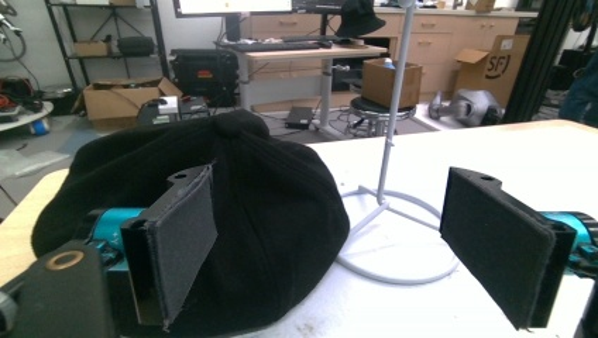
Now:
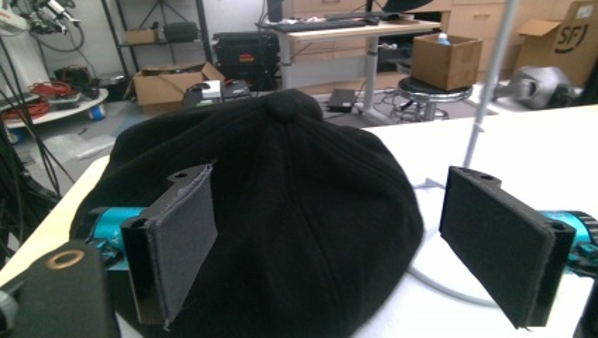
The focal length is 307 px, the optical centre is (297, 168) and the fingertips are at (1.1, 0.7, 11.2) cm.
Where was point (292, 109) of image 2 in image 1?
[236, 127]
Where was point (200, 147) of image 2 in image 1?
[158, 159]
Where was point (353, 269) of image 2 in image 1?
[285, 255]
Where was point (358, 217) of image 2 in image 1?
[291, 214]
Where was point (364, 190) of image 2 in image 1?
[296, 193]
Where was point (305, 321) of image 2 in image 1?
[245, 298]
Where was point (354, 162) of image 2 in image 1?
[288, 171]
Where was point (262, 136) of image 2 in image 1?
[211, 150]
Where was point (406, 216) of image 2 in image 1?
[331, 213]
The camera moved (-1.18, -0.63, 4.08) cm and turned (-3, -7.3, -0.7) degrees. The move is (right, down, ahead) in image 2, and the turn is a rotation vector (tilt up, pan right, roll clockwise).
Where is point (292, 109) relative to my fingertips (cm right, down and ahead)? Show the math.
Match in image 1: (236, 127)
Lens distortion: small
Corrected for the turn = (236, 127) rotated by (3, 7.3, 0.7) degrees = (276, 111)
Disparity in x = 276 - 292 = -16 px
Pixels from centre = 276 - 297 = -21 px
Depth = (focal length × move right - pixels from centre × move ahead) / disparity = (307 × (-1.18) - (-21) × 4.08) / (-16) = (-362.26 - (-85.68)) / (-16) = -276.58 / (-16) = 17.3 cm
Right of the camera = (x - centre x) × depth / focal length = (292 - 297) × 17.3 / 307 = -0.3 cm
Down from the camera = (y - centre y) × depth / focal length = (109 - 168) × 17.3 / 307 = -3.3 cm
From the fingertips = (right, down, depth) - fingertips = (-0.3, -3.3, 17.3) - (1.1, 0.7, 11.2) = (-1.4, -4.0, 6.1) cm
If I closed now, would that point be between the fingertips? no
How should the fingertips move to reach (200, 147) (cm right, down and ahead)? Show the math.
Match in image 1: (158, 159)
Lens distortion: small
Corrected for the turn = (158, 159) rotated by (3, 7.3, 0.7) degrees = (203, 142)
Disparity in y = 142 - 147 = -5 px, too small to triangulate
Depth by eye ≈ 16.8 cm
Right of the camera = (x - centre x) × depth / focal length = (200 - 297) × 16.8 / 307 = -5.3 cm
Down from the camera = (y - centre y) × depth / focal length = (147 - 168) × 16.8 / 307 = -1.1 cm
From the fingertips = (right, down, depth) - fingertips = (-5.3, -1.1, 16.8) - (1.1, 0.7, 11.2) = (-6.4, -1.8, 5.6) cm
If I closed now, would that point be between the fingertips? no
